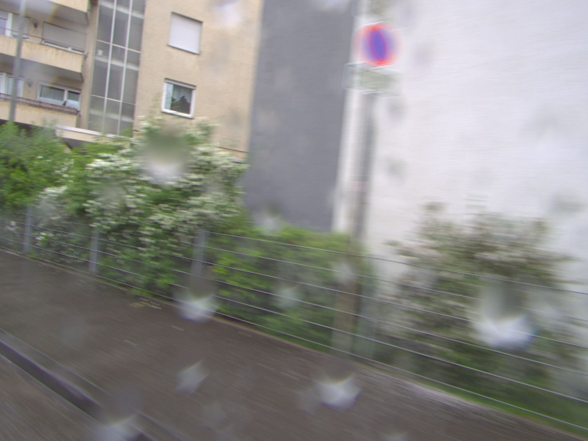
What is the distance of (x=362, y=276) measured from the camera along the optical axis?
14.1 ft

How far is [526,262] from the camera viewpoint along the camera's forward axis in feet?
11.3

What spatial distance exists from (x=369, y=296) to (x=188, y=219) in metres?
2.61

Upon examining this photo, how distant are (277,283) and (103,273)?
12.5ft

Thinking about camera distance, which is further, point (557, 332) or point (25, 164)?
point (25, 164)

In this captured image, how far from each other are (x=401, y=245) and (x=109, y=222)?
4.73 meters

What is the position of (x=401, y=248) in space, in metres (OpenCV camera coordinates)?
(1.34, 0.34, 4.48)

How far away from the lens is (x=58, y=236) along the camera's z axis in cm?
726

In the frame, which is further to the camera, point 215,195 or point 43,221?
point 43,221

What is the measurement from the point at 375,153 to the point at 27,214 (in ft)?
24.7

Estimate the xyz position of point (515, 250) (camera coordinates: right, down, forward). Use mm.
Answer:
(2163, 284, 3482)

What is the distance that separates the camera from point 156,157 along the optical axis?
5.64 metres

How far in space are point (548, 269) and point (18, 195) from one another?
9.80 metres

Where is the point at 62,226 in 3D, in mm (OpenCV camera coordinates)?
(-4494, 115, 7158)

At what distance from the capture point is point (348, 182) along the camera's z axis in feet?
19.9

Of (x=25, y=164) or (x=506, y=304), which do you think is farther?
(x=25, y=164)

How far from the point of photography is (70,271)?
690 cm

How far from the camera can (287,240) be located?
471 cm

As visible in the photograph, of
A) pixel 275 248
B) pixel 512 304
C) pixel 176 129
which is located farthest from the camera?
pixel 176 129

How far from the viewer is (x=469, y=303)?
3423mm

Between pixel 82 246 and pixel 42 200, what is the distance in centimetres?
122

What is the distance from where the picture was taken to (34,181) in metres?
8.41

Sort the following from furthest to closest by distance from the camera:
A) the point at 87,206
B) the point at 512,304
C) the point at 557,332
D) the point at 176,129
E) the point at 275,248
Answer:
the point at 176,129
the point at 87,206
the point at 275,248
the point at 512,304
the point at 557,332
